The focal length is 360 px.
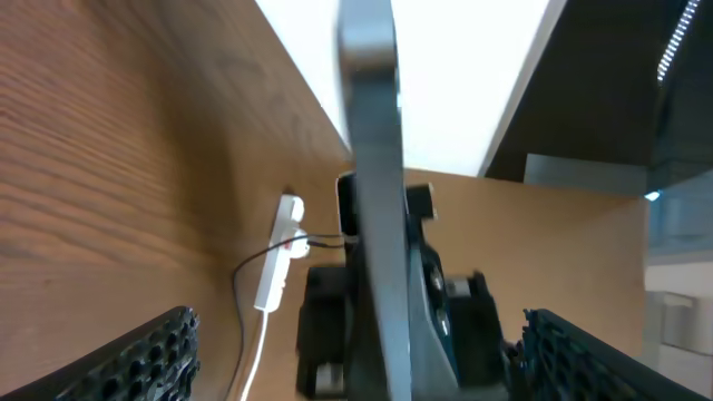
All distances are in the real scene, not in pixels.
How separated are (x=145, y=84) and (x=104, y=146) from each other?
0.071 metres

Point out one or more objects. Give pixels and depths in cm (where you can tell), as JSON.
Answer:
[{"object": "socket", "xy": [279, 262], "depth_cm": 62.5}, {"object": "phone", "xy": [373, 167]}]

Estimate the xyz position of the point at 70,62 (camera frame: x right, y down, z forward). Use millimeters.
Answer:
(-215, -103, 267)

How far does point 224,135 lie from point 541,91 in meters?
0.542

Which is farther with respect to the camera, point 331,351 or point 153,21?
point 153,21

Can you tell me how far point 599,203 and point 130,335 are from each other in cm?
106.6

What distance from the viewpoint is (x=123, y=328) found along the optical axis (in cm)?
35.9

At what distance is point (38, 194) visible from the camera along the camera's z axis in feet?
0.858

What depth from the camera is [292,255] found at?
0.641 m

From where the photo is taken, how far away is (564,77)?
1.946ft

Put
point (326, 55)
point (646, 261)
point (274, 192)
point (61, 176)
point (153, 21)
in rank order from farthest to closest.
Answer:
point (646, 261)
point (274, 192)
point (326, 55)
point (153, 21)
point (61, 176)

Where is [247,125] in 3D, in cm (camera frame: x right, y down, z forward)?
(-15.8, -10.7, 51.1)

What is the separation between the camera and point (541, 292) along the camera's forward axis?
891mm

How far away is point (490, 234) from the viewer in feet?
3.145

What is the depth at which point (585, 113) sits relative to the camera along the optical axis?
0.684 metres

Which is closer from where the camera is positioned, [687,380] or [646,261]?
[646,261]

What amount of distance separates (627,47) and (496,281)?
0.592 m

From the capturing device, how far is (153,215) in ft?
1.218
